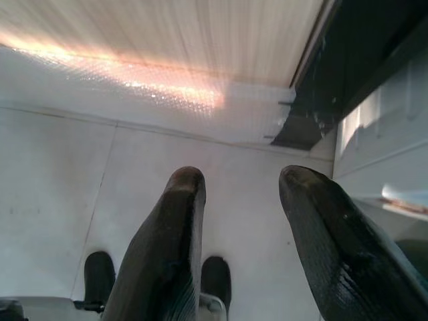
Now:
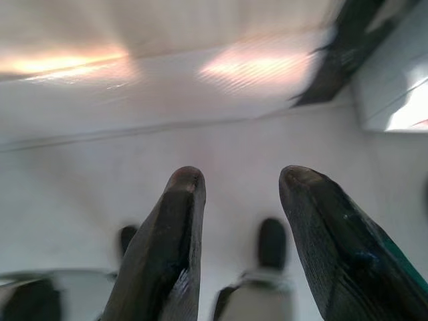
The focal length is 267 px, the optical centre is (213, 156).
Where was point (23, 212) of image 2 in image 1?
out of view
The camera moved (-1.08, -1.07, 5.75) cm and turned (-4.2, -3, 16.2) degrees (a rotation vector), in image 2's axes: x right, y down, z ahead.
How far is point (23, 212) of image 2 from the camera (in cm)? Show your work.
Same point in image 1: out of view, so can't triangulate
Depth by eye: about 78.8 cm
